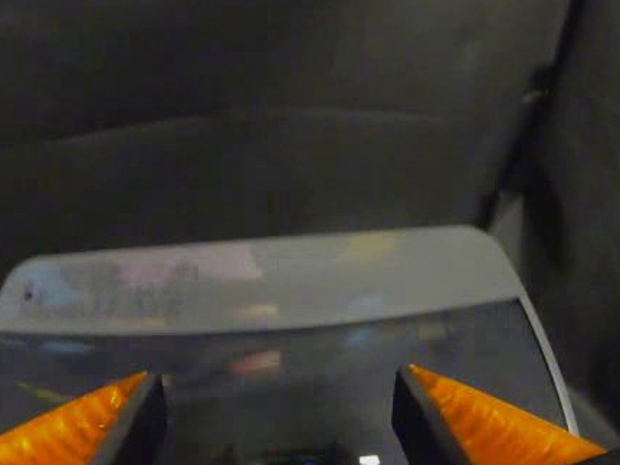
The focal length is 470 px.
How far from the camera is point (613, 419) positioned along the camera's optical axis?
70.0 centimetres

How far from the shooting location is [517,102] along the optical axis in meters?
0.731

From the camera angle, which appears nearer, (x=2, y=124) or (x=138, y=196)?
(x=2, y=124)

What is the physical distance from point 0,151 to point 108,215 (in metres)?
0.219

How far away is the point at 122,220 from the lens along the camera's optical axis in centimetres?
74.9

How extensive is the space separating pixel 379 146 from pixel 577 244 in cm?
41.3

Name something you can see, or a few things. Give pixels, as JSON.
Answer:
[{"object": "washing machine", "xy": [268, 294]}]

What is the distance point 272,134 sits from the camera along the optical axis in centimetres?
68.3

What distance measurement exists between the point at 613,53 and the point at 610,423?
0.758m

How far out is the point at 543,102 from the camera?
0.737 m

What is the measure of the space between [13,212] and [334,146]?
550mm

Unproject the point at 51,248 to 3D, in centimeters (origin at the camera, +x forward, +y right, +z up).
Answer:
(76.1, -46.5, -4.0)

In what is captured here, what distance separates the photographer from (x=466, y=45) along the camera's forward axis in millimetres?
626

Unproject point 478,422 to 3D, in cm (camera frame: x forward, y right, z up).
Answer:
(11.6, 4.7, -6.1)

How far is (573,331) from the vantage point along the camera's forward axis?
2.602 ft

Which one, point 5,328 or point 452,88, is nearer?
point 5,328

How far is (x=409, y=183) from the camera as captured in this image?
2.720 ft

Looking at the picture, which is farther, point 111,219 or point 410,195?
point 410,195
